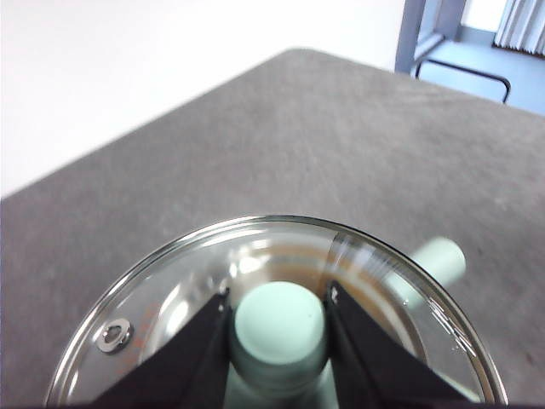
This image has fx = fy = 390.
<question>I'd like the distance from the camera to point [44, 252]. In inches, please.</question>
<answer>17.6 inches</answer>
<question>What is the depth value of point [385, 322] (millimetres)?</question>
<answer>165 millimetres</answer>
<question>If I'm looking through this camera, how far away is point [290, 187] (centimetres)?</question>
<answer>53.6 centimetres</answer>
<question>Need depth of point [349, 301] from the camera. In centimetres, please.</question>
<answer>10.5 centimetres</answer>
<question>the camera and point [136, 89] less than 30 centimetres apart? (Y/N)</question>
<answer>N</answer>
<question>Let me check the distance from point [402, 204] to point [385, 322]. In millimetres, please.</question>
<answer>367 millimetres</answer>
